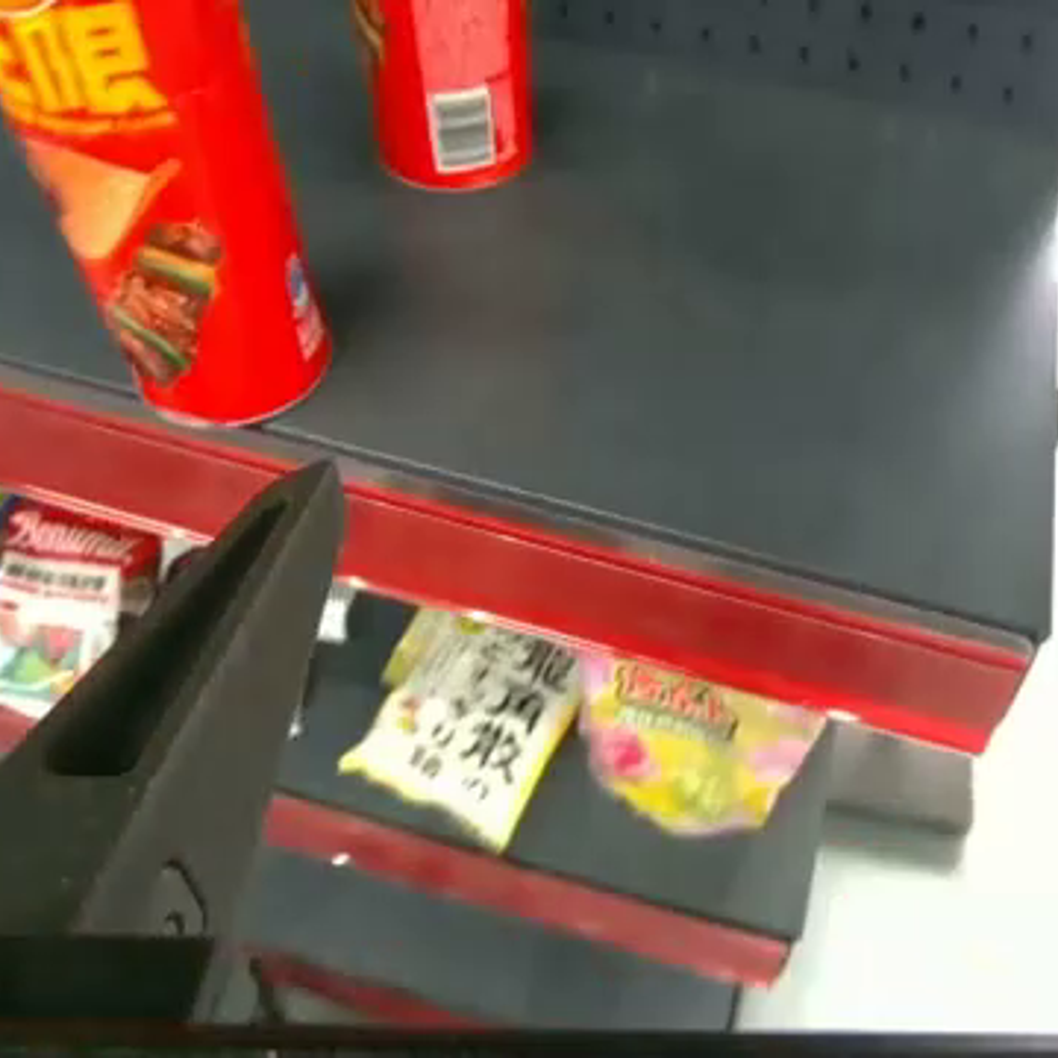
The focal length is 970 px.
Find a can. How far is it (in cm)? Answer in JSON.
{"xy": [119, 74], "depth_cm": 22.4}
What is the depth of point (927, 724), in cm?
30.6
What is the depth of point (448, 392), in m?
0.334
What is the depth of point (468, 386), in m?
0.336
